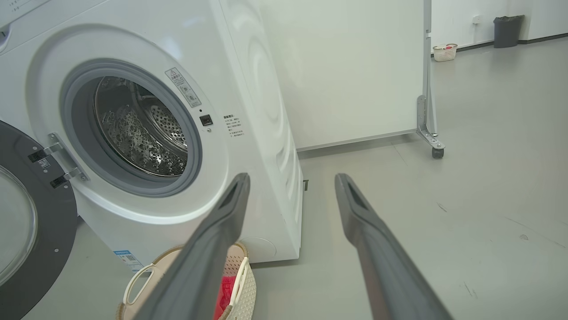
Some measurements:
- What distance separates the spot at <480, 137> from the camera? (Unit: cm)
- 96.7 cm
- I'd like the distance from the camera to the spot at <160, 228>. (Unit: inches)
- 23.8 in
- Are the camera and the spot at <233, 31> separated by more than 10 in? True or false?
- true
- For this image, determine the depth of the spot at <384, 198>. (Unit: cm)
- 80.1 cm
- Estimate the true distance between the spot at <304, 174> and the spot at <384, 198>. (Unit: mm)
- 408 mm
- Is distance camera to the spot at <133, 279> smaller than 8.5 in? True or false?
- false
